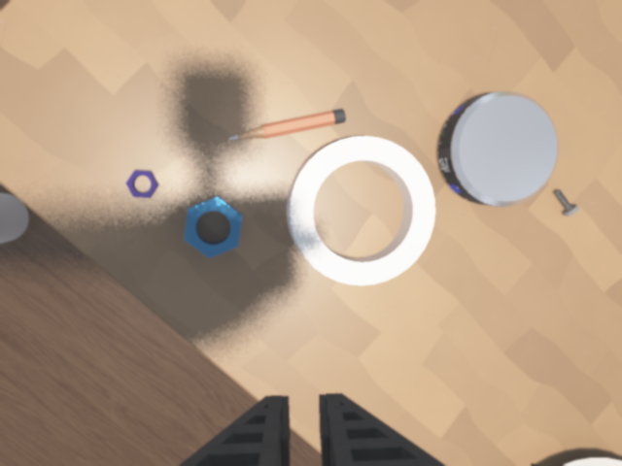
> Order pixel 316,359 and pixel 29,377 by distance to the camera: which is closest?
Pixel 316,359.
> How far back from the lens is the pencil at 294,125? Report lengths in cm.
40.0 centimetres.
> Next: the nut at 205,244 or pixel 57,290, which is closer to the camera?
The nut at 205,244.
> Range to the bolt at 566,203? Report lengths in cm.
44.1 centimetres.
> Distance of the can at 499,149 from the lens? Report lengths in cm.
39.9 centimetres.
> Checking: how far is pixel 2,105 from my camera right now? Report lengths in cm.
37.9 centimetres.
> From where this photo was taken, how far away is pixel 414,235? Report lengths in cm.
40.7 centimetres.
